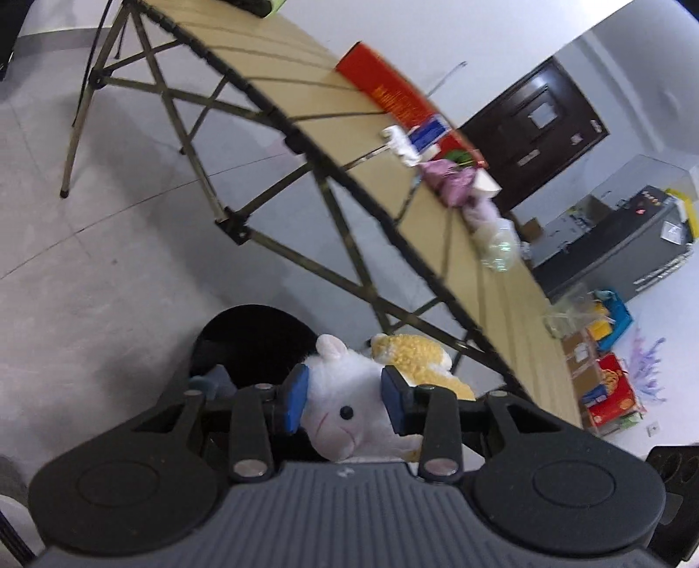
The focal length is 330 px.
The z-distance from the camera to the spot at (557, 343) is 569 mm.
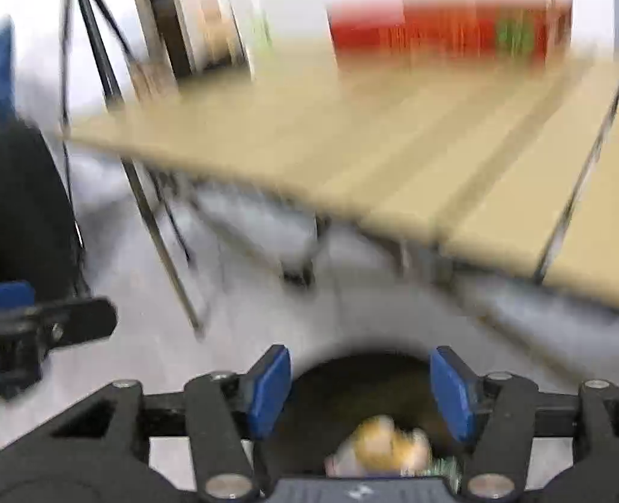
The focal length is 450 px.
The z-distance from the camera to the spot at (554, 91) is 391 mm.
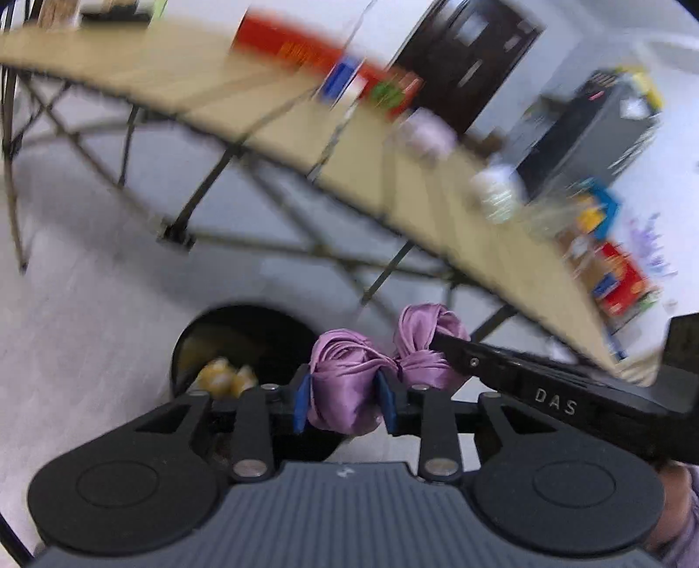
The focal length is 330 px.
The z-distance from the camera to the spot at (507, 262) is 318 mm.
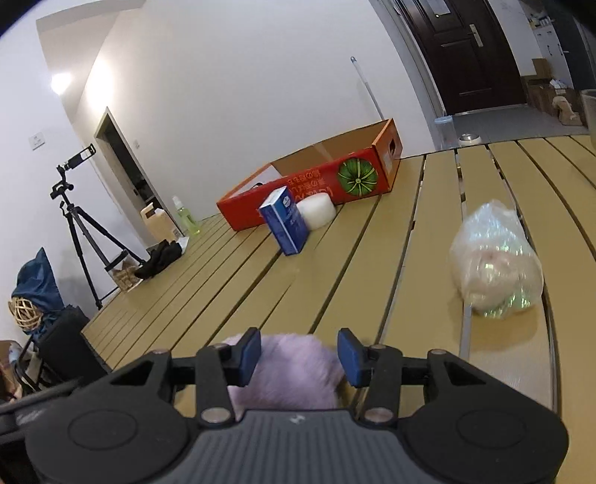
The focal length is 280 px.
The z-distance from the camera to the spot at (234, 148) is 2042 mm.
